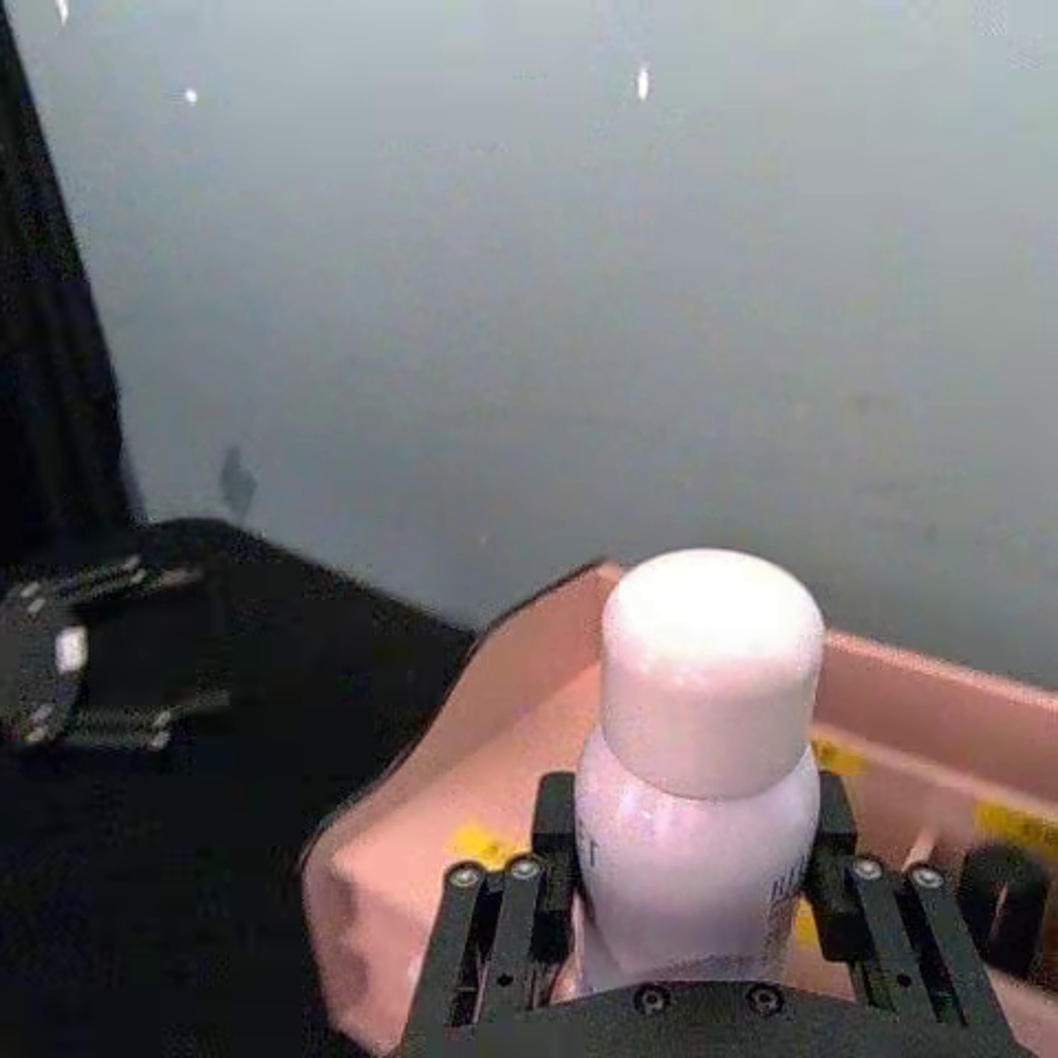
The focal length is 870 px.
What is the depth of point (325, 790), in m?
0.48
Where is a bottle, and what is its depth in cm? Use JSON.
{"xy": [695, 772], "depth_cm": 12.3}
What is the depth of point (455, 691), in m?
0.36
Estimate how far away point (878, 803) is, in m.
0.32
